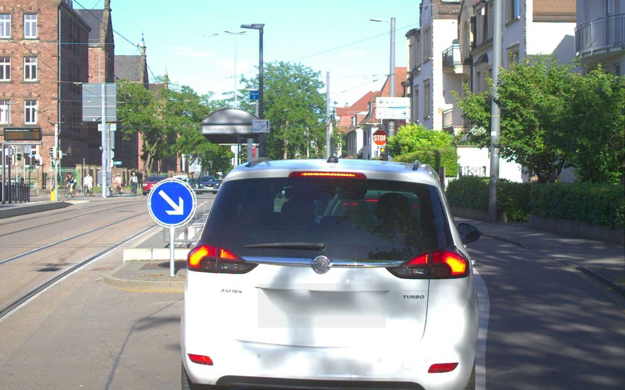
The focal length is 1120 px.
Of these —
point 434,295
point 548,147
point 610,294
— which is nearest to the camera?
point 434,295

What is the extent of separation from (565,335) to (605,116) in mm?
17291

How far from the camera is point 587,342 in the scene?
10.7 metres

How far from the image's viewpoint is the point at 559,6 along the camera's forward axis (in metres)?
49.6

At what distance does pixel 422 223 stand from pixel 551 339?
5118mm

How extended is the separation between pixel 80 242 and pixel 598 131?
13262 millimetres

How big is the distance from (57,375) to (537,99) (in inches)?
918

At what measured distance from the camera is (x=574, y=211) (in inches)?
1088

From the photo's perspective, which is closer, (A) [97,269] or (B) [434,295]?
(B) [434,295]

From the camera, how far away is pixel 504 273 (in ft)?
59.1

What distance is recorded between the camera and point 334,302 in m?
6.27

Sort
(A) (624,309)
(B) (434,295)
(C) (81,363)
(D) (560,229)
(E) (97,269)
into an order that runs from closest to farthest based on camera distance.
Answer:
(B) (434,295)
(C) (81,363)
(A) (624,309)
(E) (97,269)
(D) (560,229)

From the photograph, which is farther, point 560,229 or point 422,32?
point 422,32

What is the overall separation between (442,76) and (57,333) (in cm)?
5812

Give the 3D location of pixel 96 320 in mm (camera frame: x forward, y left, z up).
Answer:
(11639, 2234, -1347)

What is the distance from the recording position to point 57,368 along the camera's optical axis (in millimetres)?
8843

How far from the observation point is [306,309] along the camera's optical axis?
639 centimetres

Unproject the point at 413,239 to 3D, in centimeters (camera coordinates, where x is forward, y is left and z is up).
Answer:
(630, -58, -27)

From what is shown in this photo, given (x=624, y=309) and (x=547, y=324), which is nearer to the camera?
(x=547, y=324)

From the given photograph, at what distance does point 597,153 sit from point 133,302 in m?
18.5

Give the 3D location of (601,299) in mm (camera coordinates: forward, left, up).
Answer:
(14510, -3780, -1407)

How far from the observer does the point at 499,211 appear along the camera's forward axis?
1361 inches

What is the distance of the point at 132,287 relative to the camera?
48.1 ft
